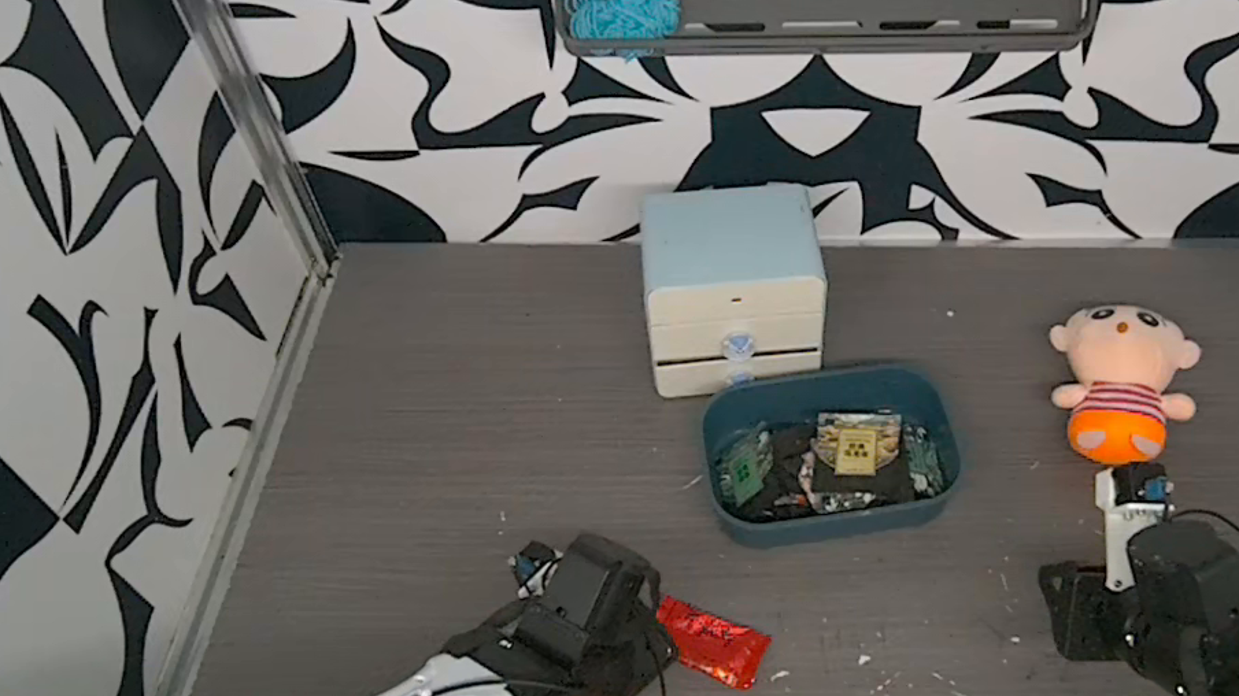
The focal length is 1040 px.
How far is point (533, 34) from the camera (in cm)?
103.7
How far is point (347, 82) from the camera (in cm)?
109.3
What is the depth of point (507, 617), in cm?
70.8
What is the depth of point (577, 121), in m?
1.13
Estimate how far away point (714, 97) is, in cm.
111.1
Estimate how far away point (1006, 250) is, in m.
1.26
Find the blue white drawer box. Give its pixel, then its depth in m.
(738, 282), 0.984 m
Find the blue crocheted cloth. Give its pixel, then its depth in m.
(627, 13), 0.925 m
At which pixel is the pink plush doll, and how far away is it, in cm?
(1121, 403), 101.1 cm
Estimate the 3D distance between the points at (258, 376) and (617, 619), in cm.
66.8
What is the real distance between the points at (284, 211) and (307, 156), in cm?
7.3
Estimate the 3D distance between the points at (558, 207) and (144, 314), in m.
0.45
